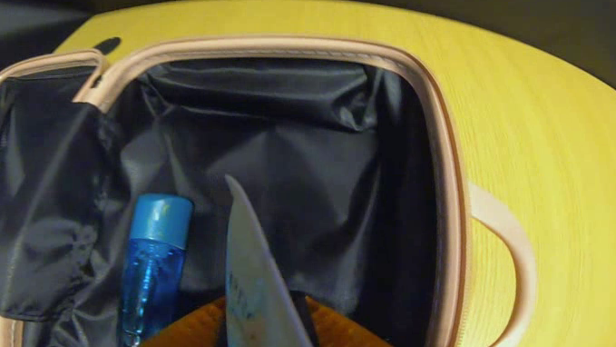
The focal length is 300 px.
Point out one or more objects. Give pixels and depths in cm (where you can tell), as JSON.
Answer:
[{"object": "blue bottle", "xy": [152, 269], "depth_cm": 15.2}, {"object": "pale tube", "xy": [261, 323]}, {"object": "open suitcase", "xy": [270, 51], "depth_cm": 17.9}]

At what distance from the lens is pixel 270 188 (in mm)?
200

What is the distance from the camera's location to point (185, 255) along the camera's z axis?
0.579 feet

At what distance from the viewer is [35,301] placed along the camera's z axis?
0.10 metres

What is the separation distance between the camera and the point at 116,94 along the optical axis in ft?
0.58

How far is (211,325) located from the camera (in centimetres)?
10.4

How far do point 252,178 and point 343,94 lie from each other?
0.302 ft

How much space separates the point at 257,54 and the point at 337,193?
0.12 meters

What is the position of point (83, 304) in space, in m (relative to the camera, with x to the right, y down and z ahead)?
(-0.158, 0.110, 0.143)

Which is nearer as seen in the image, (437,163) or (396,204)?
(437,163)

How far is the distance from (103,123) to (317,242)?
0.583 feet

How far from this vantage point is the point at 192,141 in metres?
0.22

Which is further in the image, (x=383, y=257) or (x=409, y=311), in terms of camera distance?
(x=383, y=257)

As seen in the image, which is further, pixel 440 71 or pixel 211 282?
pixel 440 71

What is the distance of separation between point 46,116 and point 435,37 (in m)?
0.42

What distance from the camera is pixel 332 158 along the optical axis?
20.9 cm

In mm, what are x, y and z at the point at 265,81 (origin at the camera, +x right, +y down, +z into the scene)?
(-28, -73, 192)

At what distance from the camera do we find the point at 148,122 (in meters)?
0.22
